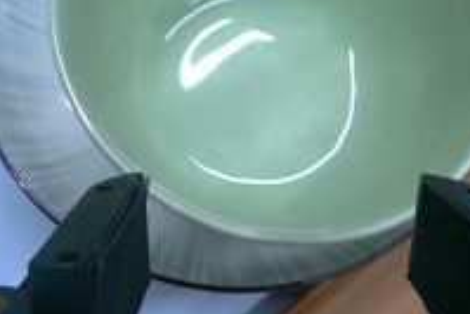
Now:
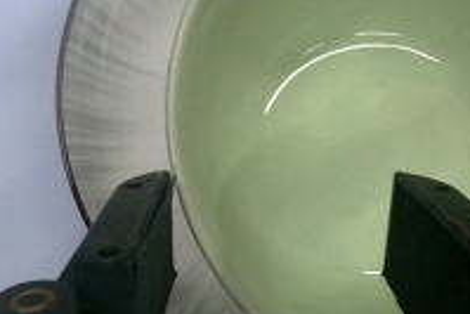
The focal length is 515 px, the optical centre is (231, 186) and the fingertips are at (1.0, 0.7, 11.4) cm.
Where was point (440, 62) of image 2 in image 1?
[308, 5]
